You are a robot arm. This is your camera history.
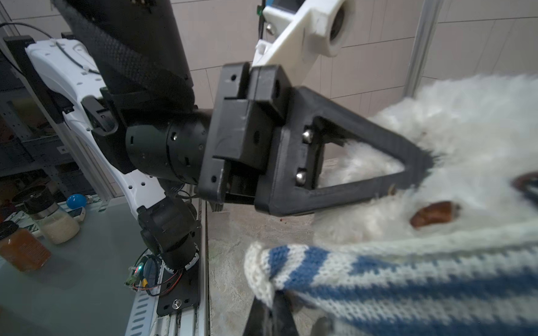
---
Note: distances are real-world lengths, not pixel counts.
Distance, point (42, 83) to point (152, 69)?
As the crow flies, point (42, 83) to point (152, 69) is 297 mm.
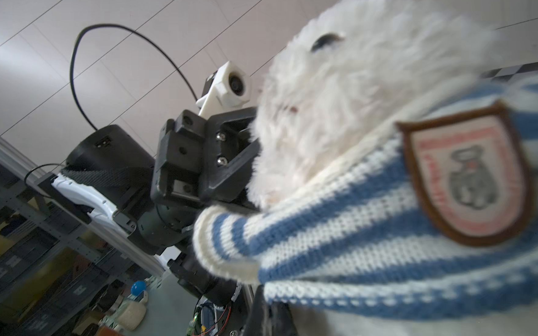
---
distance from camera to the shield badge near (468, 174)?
The depth of the shield badge near (468, 174) is 49 mm.
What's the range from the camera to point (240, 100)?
The distance between the camera and point (240, 100) comes out to 212 mm.
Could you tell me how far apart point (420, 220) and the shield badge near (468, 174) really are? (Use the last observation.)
Point (420, 220) and the shield badge near (468, 174) sit about 14 mm from each other.
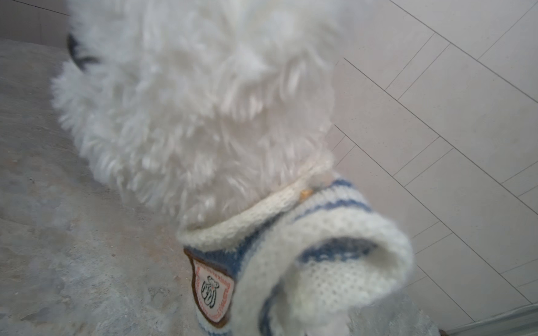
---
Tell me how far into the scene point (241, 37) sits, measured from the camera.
In this image, the depth of point (241, 37) is roughly 54 mm.
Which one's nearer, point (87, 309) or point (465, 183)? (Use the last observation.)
From the camera's viewpoint, the closer of point (87, 309) and point (465, 183) is point (87, 309).
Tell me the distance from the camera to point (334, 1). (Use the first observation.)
Along the camera's viewing axis, point (334, 1) is 127 mm out.
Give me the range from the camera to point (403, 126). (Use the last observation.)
From where the picture was taken, point (403, 126) is about 521 mm away.
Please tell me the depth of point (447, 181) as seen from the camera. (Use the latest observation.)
Point (447, 181) appears at a camera distance of 499 mm.
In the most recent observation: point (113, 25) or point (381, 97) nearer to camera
From the camera's viewpoint, the closer of point (113, 25) and point (381, 97) is point (113, 25).
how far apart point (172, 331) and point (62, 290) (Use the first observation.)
The 3D distance between point (172, 331) and point (62, 290) comes to 269 mm.
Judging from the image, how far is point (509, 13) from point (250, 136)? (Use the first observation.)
Taking depth into account, point (509, 13) and point (250, 136) are 731 mm apart.
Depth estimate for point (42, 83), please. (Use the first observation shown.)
The camera is separated from point (42, 83) by 283 mm.
